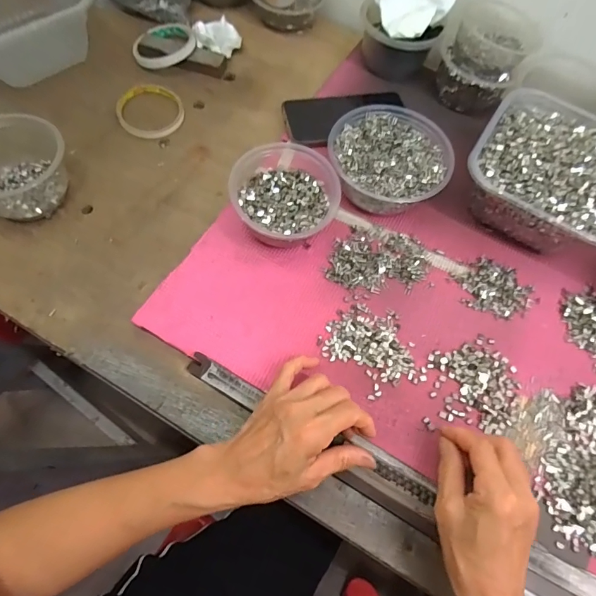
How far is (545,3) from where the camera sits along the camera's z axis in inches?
20.30

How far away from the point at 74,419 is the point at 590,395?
43.20 inches

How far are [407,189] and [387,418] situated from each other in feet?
0.770

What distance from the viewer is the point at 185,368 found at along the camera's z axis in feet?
1.321

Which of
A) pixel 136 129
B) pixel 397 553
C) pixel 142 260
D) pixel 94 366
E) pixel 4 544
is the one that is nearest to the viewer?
pixel 4 544

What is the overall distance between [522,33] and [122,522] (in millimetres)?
691

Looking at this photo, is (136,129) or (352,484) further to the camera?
(136,129)

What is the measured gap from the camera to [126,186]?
48.7cm

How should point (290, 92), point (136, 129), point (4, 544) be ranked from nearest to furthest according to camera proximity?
1. point (4, 544)
2. point (136, 129)
3. point (290, 92)

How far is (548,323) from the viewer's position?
441mm

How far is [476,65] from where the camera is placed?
1.645ft

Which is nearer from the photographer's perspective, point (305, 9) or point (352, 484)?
point (352, 484)

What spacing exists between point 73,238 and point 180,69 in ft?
0.940

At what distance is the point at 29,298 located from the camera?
422 millimetres

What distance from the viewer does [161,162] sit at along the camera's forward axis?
0.508m

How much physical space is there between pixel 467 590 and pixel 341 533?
10.6cm

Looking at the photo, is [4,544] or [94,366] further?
[94,366]

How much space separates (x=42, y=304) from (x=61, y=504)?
0.200 m

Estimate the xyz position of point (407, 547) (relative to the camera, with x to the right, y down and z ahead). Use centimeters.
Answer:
(9.4, 21.4, 35.6)

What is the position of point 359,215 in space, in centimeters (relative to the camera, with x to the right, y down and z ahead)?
(7.2, -9.6, 48.2)

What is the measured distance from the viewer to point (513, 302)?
1.460 ft

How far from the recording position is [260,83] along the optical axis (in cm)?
57.6

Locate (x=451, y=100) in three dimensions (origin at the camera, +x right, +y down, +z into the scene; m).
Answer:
(0.205, -0.264, 0.553)
